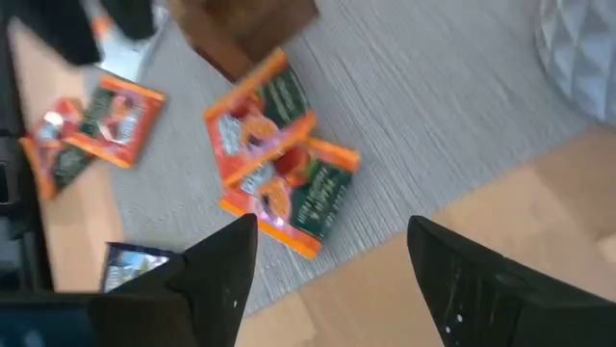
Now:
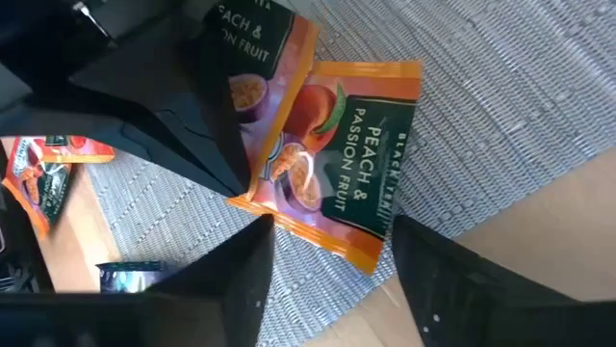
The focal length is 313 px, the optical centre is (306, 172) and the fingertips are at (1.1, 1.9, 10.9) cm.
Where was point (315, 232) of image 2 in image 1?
[281, 234]
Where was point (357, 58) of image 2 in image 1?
[328, 141]
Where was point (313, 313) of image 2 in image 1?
[277, 286]
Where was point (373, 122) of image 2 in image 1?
[329, 176]
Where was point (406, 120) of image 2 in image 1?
[347, 180]
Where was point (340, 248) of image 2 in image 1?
[300, 246]
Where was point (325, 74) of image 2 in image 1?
[308, 145]
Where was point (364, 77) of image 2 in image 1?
[328, 152]
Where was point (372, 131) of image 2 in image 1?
[327, 181]
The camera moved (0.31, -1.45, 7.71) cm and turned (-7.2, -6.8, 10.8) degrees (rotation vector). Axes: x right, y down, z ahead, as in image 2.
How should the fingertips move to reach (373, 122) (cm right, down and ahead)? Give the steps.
In image 1: (329, 176)
Lens distortion: small
Corrected for the turn = (329, 176) rotated by (7.2, 6.8, -10.8) degrees = (364, 128)
Disparity in x = 364 - 373 = -9 px, too small to triangulate
Depth: about 10.7 cm
Right of the camera = (x - centre x) * depth / focal length = (373 - 306) * 10.7 / 313 = 2.3 cm
Down from the camera = (y - centre y) * depth / focal length = (122 - 172) * 10.7 / 313 = -1.7 cm
From the fingertips = (right, down, depth) - fingertips = (2.3, -1.7, 10.7) - (1.1, 1.9, 10.9) = (1.2, -3.6, -0.2) cm
Would the fingertips close on that exact spot? no
